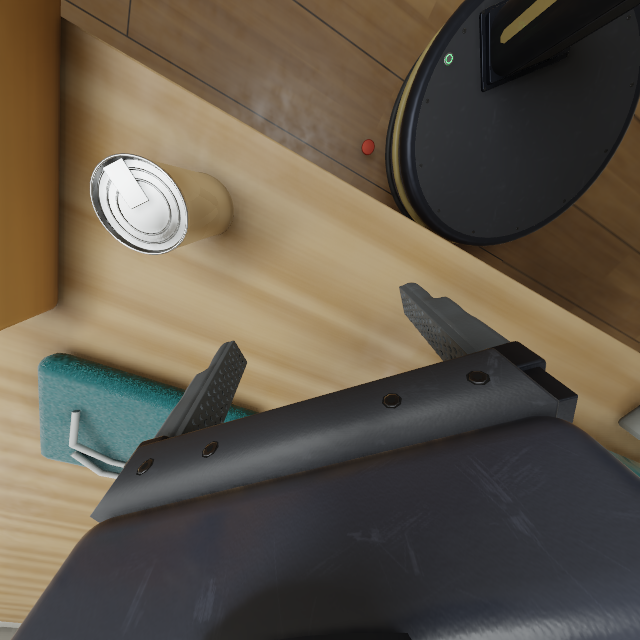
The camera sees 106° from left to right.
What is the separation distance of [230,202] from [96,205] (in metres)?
0.108

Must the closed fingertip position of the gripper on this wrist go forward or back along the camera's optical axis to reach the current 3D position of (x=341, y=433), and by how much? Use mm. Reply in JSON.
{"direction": "back", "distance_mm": 101}

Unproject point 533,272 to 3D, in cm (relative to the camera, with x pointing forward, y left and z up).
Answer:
(103.3, -93.1, 20.7)

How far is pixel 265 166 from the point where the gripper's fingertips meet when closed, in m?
0.172

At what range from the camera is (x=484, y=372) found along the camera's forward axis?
0.186 feet

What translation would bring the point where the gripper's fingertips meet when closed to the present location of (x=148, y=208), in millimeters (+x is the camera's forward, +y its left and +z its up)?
(-4, 109, 76)

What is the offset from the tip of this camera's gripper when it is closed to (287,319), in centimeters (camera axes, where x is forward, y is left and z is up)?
(14.1, 3.9, 0.5)

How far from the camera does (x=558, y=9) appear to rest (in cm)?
38.1

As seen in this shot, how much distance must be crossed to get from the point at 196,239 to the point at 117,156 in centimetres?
6.2

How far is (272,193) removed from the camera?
0.770ft

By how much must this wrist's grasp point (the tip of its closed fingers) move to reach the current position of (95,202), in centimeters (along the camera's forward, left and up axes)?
(-0.9, 13.8, 7.8)

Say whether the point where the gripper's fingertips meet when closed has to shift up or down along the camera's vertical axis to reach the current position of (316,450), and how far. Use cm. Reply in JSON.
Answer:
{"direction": "down", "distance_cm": 2.5}

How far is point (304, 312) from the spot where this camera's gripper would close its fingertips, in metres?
0.140

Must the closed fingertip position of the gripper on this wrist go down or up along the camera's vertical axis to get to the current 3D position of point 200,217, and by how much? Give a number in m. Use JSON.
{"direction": "up", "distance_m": 0.078}

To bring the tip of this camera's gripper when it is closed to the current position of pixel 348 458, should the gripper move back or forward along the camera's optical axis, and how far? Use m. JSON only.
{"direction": "back", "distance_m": 0.104}

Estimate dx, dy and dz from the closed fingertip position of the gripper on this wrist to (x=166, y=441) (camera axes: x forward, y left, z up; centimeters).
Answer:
(-8.3, 4.6, -3.3)

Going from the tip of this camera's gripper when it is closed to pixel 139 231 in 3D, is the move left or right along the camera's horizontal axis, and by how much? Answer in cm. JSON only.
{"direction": "left", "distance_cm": 11.9}

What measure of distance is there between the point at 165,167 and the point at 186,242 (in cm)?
4.6

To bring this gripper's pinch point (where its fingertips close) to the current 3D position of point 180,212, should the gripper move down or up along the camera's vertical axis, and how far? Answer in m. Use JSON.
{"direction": "up", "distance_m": 0.074}

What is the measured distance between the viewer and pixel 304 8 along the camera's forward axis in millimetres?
665
